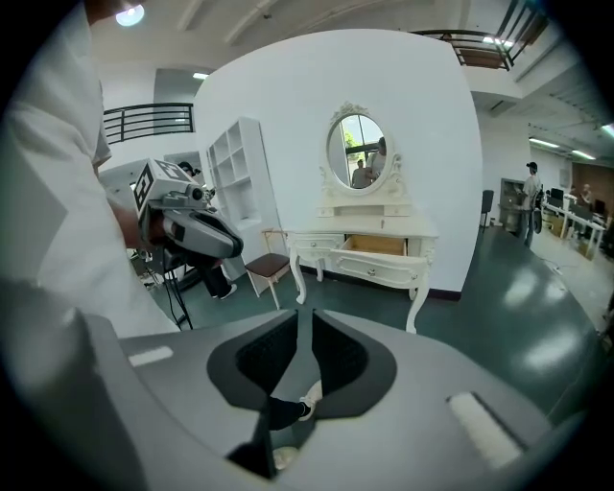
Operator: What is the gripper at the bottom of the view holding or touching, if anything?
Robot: The gripper at the bottom of the view doesn't appear to be holding anything.
Operator: What distance is the drawer located at (376,246) from the camera at (m)?
Robot: About 0.84 m.
Operator: Report the depth value at the spot at (315,218). Answer in m.
Robot: About 1.27 m.
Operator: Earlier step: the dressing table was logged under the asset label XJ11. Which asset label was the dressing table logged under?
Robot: XJ11
Operator: Now find how far the spot at (192,302) is from the drawer located at (376,246). Answer in m.
Robot: About 2.38 m.
Operator: Where along the depth axis is the spot at (276,224), counting from the camera (m)?
Robot: About 1.82 m.
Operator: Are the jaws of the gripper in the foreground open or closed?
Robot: Slightly open
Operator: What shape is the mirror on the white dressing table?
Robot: Oval
